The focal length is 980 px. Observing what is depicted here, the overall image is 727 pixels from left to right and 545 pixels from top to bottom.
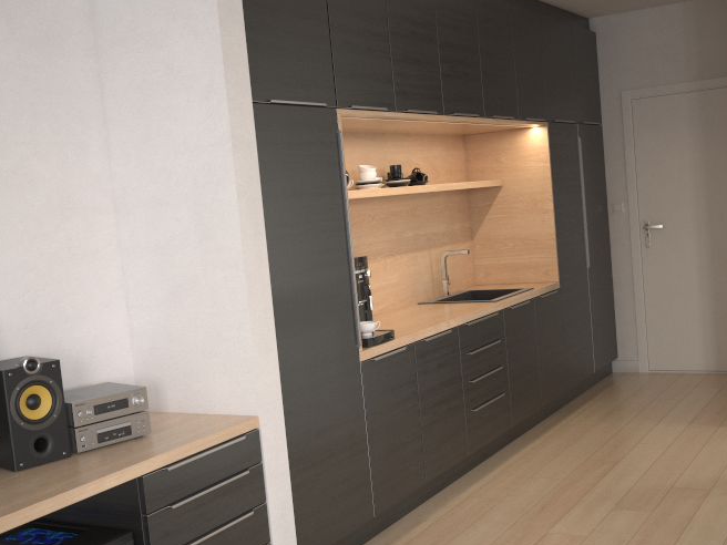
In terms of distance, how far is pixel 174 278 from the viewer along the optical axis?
12.3 ft

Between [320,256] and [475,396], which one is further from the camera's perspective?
[475,396]

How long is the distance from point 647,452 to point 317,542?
2.24 metres

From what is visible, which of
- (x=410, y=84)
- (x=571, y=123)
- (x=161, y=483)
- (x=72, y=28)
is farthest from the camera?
(x=571, y=123)

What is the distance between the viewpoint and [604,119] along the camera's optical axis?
24.4 feet

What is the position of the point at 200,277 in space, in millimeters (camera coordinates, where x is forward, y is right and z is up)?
(3673, -611, -19)

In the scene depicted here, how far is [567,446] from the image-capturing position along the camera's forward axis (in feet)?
18.3

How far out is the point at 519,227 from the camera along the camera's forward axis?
6575 mm

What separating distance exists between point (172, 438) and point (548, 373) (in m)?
3.40

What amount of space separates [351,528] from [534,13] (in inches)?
144

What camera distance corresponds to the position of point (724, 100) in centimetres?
700

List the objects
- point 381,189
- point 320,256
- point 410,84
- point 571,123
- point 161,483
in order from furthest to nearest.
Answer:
point 571,123, point 381,189, point 410,84, point 320,256, point 161,483

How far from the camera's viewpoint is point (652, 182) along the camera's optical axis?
731cm

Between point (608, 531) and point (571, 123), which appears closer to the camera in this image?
point (608, 531)

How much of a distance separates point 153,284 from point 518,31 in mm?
3208

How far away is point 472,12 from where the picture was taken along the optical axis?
544 centimetres

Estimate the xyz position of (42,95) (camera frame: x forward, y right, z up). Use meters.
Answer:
(3.57, -1.16, 0.64)

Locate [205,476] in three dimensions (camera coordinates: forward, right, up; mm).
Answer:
(3335, -538, -697)

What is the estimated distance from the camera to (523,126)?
249 inches

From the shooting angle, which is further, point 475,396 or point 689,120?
point 689,120

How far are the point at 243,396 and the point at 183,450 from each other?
44 cm

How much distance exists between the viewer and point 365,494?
423 centimetres

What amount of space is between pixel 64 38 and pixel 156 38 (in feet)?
1.13
